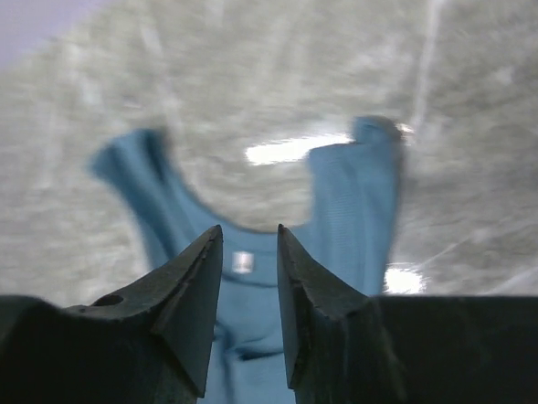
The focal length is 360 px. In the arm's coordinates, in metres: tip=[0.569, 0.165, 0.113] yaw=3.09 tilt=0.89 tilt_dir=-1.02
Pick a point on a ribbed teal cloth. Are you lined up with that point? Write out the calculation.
Ribbed teal cloth: at (346, 235)
Where the gripper would land if lowered straight down: (340, 197)
Offset right in the picture ≈ 0.005 m
Offset up in the picture ≈ -0.024 m
Picture right, in the arm's axes = (cos(yaw), sin(yaw)) = (cos(3.09), sin(3.09)) = (-0.999, 0.052)
Picture up, in the arm's axes = (-sin(yaw), cos(yaw)) = (-0.052, -0.999)
Move = offset right · picture right + offset up · picture up = 0.005 · (-0.999, 0.052) + (-0.024) · (-0.052, -0.999) = (-0.004, 0.024) m
New position = tip + move = (0.569, 0.165) + (-0.004, 0.024) = (0.565, 0.189) m
Distance to move = √((-0.004)² + 0.024²) = 0.024 m
Lined up (within 0.02 m)? 0.024 ≥ 0.02, so no
